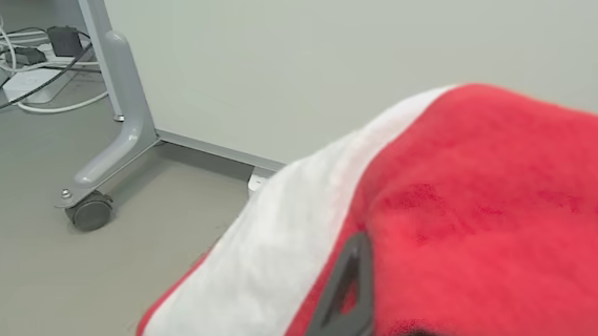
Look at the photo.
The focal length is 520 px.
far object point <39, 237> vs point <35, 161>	point <35, 161>
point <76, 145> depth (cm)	103.4
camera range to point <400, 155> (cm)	9.2
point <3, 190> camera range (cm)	93.7
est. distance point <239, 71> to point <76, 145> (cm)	44.1
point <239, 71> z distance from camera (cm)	75.1
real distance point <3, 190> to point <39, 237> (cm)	15.6
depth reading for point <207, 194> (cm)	89.1
